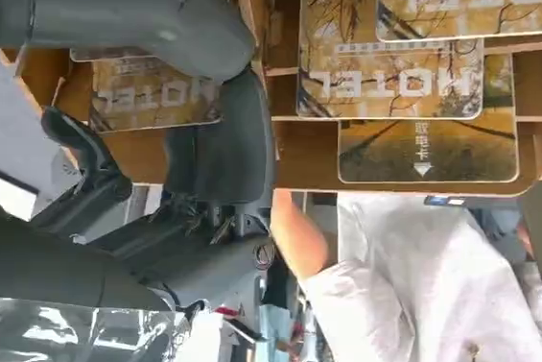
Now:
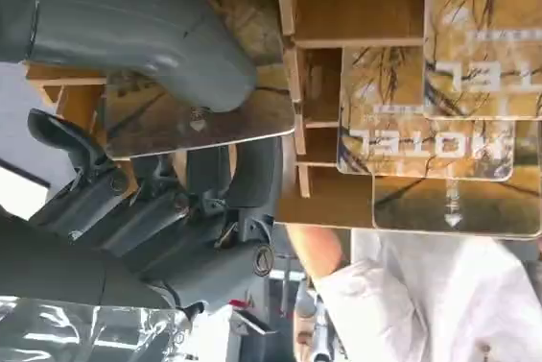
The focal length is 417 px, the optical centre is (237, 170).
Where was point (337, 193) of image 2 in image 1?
[304, 155]
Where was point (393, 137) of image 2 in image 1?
[355, 78]
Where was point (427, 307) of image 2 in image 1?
[414, 308]
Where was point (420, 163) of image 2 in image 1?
[384, 104]
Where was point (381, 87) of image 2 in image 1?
[341, 26]
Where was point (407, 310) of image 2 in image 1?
[394, 311]
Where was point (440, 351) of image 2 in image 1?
[429, 353]
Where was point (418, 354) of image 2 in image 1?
[406, 355]
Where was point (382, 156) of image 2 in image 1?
[343, 98]
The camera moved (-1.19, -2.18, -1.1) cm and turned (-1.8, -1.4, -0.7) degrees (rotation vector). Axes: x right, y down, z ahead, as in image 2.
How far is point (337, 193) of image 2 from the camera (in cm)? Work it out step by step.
Match in image 1: (304, 155)
Lens distortion: small
Without the rotation = (304, 155) rotated by (1.8, 1.4, 0.7) degrees = (315, 143)
Disparity in y = 143 - 193 = -50 px
Pixels from centre = 143 - 170 = -27 px
Depth = (focal length · move down - pixels from centre · move ahead) / disparity = (417 · (-2.18) - (-27) · (-1.1)) / (-50) = (-909.06 - 29.7) / (-50) = -938.76 / (-50) = 18.8 cm
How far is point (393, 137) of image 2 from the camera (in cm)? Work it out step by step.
Match in image 1: (355, 78)
Lens distortion: small
Without the rotation = (355, 78) rotated by (1.8, 1.4, 0.7) degrees = (368, 65)
Disparity in y = 65 - 137 = -72 px
Pixels from centre = 65 - 170 = -105 px
Depth = (focal length · move down - pixels from centre · move ahead) / disparity = (417 · (-2.18) - (-105) · (-1.1)) / (-72) = (-909.06 - 115.5) / (-72) = -1024.56 / (-72) = 14.2 cm
